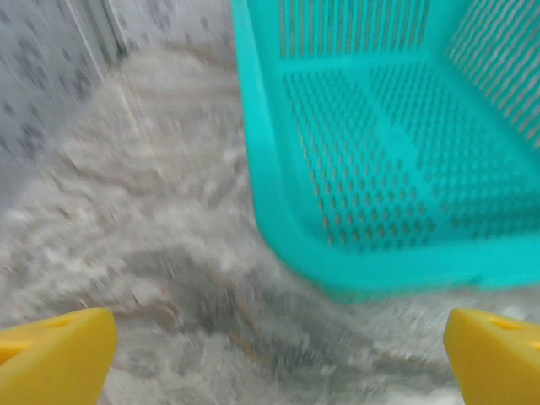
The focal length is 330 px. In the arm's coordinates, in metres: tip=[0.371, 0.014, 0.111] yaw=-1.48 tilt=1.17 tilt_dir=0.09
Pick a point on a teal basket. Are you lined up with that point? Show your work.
Teal basket: at (380, 270)
Going straight down, the gripper lands at: (281, 402)
Gap right in the picture ≈ 0.035 m
Gap up in the picture ≈ 0.025 m
Picture right, in the arm's axes = (cos(yaw), sin(yaw)) = (cos(-1.48), sin(-1.48)) = (0.091, -0.996)
Picture up, in the arm's axes = (-sin(yaw), cos(yaw)) = (0.996, 0.091)
Move = gap right · picture right + gap up · picture up = 0.035 · (0.091, -0.996) + 0.025 · (0.996, 0.091) = (0.028, -0.033) m
Target = tip + move = (0.371, 0.014) + (0.028, -0.033) = (0.399, -0.019) m
Length of the move = √(0.028² + (-0.033)²) = 0.043 m
Lined up (within 0.02 m)? 0.043 ≥ 0.02, so no
